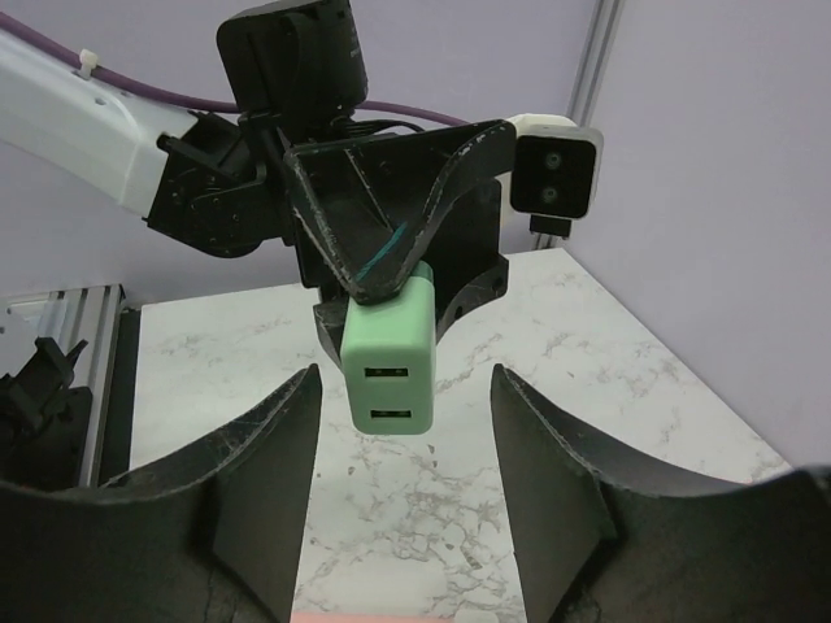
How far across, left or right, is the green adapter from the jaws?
0.5cm left

